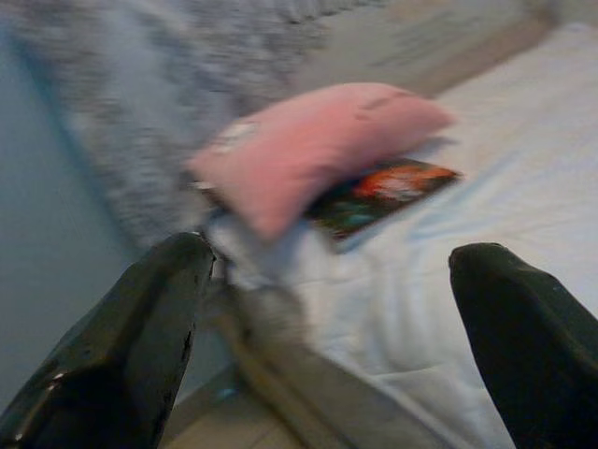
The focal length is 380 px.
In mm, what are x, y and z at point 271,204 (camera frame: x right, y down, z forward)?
(-39, -26, 490)

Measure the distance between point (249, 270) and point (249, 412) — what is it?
0.49m

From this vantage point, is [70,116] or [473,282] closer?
[473,282]

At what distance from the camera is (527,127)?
60.0 cm

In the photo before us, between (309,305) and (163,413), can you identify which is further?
(309,305)

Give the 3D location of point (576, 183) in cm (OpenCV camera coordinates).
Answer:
(31.6, -4.7, 43.4)

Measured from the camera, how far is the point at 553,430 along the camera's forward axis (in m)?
0.06

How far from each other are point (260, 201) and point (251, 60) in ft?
1.10

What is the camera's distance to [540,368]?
67 mm

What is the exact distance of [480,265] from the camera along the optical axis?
3.43 inches

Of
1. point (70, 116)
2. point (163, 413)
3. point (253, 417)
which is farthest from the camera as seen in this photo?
point (253, 417)

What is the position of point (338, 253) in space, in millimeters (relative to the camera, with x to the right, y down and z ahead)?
(44, 35, 464)

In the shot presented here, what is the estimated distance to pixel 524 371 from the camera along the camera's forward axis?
7.1 centimetres

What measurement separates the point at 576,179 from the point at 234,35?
1.883 ft

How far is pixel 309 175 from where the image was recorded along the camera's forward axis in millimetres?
500

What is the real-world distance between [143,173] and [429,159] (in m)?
0.46

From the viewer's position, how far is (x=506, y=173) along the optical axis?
49.4cm

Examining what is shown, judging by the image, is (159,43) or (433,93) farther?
(433,93)

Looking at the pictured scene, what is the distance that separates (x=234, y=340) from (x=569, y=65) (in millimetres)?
918

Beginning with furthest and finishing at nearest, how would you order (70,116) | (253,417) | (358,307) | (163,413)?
(253,417) → (70,116) → (358,307) → (163,413)

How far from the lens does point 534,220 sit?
400mm

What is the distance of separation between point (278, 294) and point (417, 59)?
2.182ft

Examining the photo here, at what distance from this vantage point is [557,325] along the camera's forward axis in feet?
0.21
